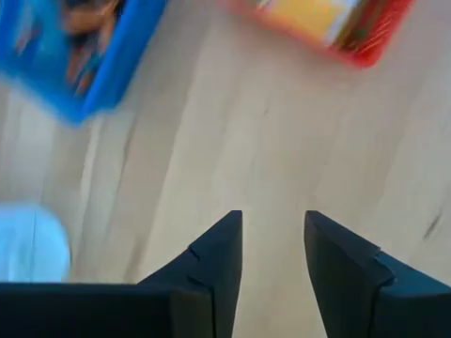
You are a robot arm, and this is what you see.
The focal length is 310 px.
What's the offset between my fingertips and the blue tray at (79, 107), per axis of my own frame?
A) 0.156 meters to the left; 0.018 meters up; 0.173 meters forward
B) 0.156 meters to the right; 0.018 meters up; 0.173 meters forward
A)
